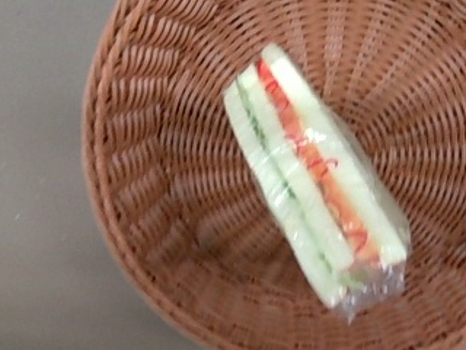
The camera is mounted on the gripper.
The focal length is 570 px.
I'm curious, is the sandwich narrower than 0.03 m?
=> no
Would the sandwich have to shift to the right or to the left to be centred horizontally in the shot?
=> left
